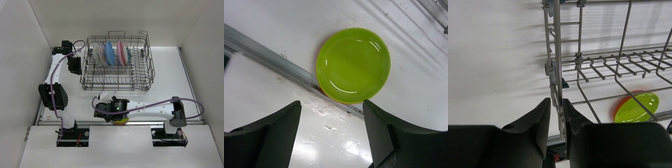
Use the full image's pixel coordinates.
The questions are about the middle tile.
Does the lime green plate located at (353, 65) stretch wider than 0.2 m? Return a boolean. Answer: false
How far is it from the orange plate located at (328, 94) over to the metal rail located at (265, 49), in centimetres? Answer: 14.5 cm
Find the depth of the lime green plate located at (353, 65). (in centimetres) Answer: 28.1 cm
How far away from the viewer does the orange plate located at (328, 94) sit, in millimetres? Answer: 281 mm
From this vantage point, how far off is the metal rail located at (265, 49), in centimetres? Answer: 25.5 cm
